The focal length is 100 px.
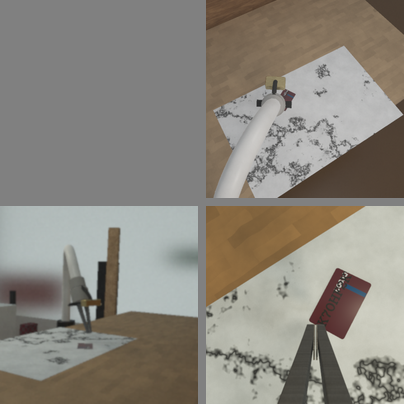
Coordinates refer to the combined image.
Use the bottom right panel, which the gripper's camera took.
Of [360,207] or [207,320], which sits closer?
[360,207]

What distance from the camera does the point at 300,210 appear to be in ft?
0.51

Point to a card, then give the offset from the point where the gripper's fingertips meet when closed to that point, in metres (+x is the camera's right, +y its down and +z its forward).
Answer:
[340,303], offset (0.038, -0.027, 0.035)

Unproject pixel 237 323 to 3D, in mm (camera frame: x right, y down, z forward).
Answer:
(-98, 28, 159)

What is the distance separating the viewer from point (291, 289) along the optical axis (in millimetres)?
148

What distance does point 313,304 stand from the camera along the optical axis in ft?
0.46

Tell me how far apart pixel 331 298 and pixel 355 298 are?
0.03m

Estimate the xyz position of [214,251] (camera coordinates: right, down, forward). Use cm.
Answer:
(-14.0, -8.4, 17.5)

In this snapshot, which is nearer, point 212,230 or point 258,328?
point 258,328

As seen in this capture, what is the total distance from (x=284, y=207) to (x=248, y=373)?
9.92 inches

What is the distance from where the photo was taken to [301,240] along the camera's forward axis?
15.1 centimetres

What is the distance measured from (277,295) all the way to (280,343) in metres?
0.07

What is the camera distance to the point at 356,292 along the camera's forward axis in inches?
5.13

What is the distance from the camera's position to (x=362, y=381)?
12.2 centimetres

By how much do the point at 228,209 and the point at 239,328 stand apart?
191mm

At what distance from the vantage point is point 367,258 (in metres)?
0.13

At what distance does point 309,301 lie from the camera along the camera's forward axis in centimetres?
14.2
